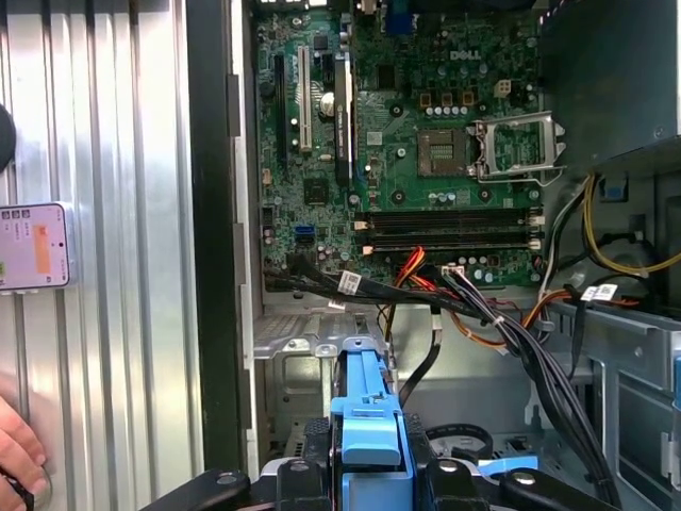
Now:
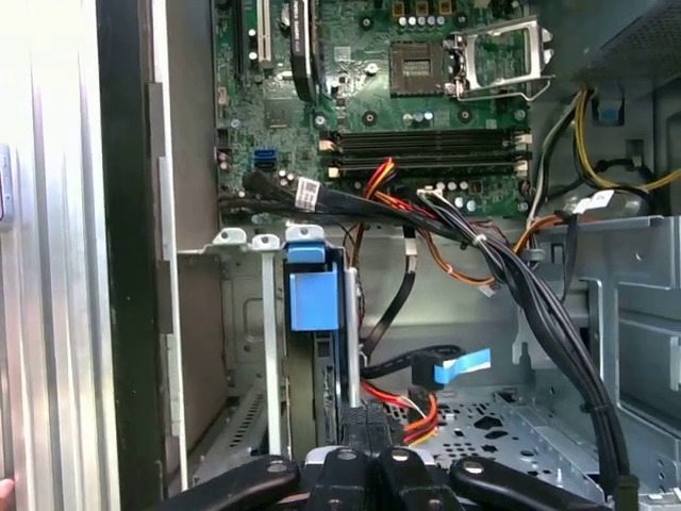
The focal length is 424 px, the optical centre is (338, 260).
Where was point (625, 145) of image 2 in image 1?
[628, 219]
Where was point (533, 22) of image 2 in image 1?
[548, 117]
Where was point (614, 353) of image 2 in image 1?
[615, 429]
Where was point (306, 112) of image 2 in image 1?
[342, 191]
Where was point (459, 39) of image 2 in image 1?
[480, 127]
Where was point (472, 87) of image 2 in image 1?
[492, 171]
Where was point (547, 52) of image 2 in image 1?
[560, 145]
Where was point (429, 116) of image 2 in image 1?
[452, 197]
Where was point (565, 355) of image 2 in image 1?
[571, 431]
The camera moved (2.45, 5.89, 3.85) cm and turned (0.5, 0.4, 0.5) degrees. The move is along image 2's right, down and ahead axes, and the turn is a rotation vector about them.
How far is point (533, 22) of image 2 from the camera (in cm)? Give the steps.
Same point in image 1: (548, 117)
Lens distortion: small
Corrected for the turn = (548, 117) rotated by (-0.5, -0.4, -0.5) degrees = (542, 120)
Parallax in y = 120 - 22 = 98 px
Pixels from centre = 120 - 260 = -140 px
Depth = (focal length × move down - pixels from centre × move ahead) / parallax = (424 × 5.89 - (-140) × 3.85) / 98 = (2497.36 - (-539)) / 98 = 3036.36 / 98 = 31.0 cm
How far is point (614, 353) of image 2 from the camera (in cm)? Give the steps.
Same point in image 1: (615, 429)
Lens distortion: small
Corrected for the turn = (615, 429) rotated by (-0.5, -0.4, -0.5) degrees = (613, 430)
Parallax in y = 430 - 353 = 77 px
Pixels from centre = 430 - 260 = 170 px
Depth = (focal length × move down - pixels from centre × move ahead) / parallax = (424 × 5.89 - 170 × 3.85) / 77 = (2497.36 - 654.5) / 77 = 1842.86 / 77 = 23.9 cm
